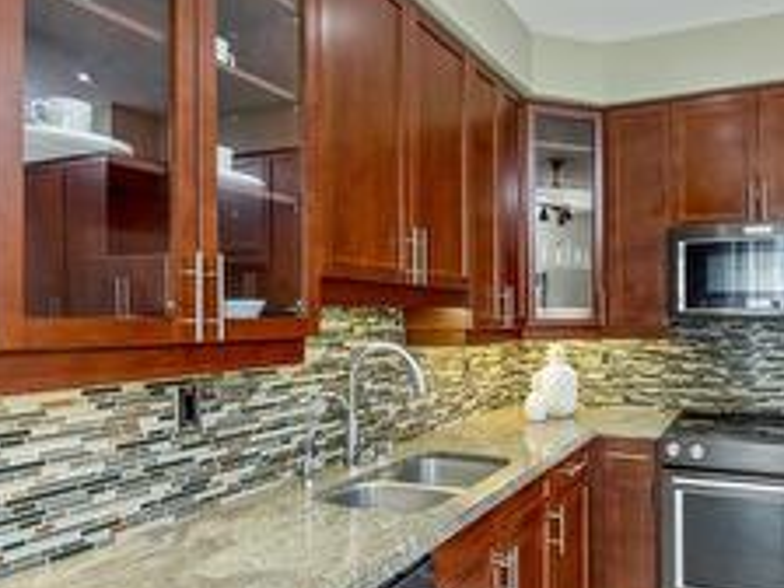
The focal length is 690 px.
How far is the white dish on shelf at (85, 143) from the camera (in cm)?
117.8
